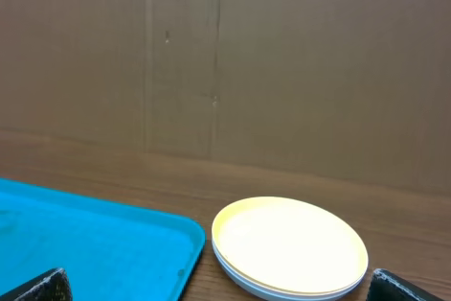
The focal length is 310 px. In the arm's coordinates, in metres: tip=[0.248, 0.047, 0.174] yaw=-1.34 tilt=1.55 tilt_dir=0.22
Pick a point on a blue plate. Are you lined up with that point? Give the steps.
Blue plate: at (2, 229)
Where the gripper would land if lowered straight down: below the image
Offset right in the image ≈ -0.271 m
Offset up in the image ≈ 0.259 m
Image right, in the arm's axes = (cos(yaw), sin(yaw)) = (cos(-1.34), sin(-1.34)) = (0.229, -0.973)
Image up, in the arm's axes = (-sin(yaw), cos(yaw)) = (0.973, 0.229)
Move = offset right × image right + offset up × image up = -0.271 × (0.229, -0.973) + 0.259 × (0.973, 0.229) = (0.190, 0.323) m
Target = tip + move = (0.248, 0.047) + (0.190, 0.323) = (0.438, 0.370) m
Distance to move = √(0.190² + 0.323²) = 0.375 m
Lined up (within 0.02 m)? 0.375 ≥ 0.02, so no
